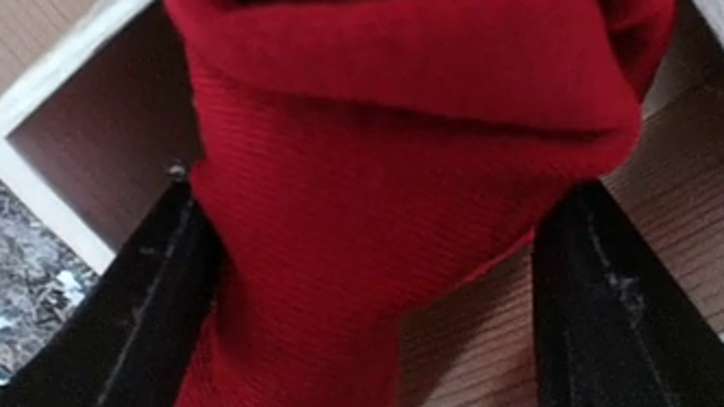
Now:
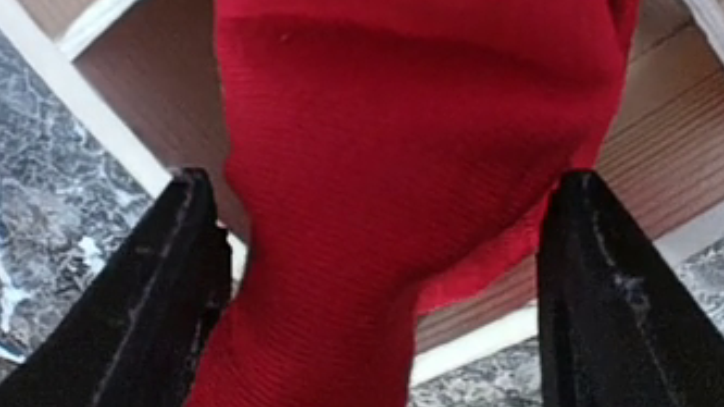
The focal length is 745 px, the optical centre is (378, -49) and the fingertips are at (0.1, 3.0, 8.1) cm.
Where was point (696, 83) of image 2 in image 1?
out of view
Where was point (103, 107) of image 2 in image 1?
[43, 188]
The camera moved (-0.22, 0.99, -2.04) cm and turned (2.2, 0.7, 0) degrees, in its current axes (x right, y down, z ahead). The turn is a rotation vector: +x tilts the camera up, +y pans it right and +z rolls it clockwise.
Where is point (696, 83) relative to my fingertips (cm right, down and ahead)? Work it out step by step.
Match in image 1: out of view, so can't triangulate
Depth ≈ 11.7 cm
Right of the camera ≈ 5.4 cm
Down from the camera ≈ 2.2 cm
From the fingertips = (right, down, depth) − fingertips = (5.4, 2.2, 11.7) − (0.1, 3.0, 8.1) = (5.3, -0.8, 3.6) cm
Between the fingers? no
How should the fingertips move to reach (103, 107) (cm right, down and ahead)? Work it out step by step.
Match in image 1: (43, 188)
Lens distortion: too large to triangulate
Depth ≈ 10.1 cm
Right of the camera ≈ -4.0 cm
Down from the camera ≈ 2.2 cm
From the fingertips = (right, down, depth) − fingertips = (-4.0, 2.2, 10.1) − (0.1, 3.0, 8.1) = (-4.1, -0.8, 2.0) cm
Between the fingers? no
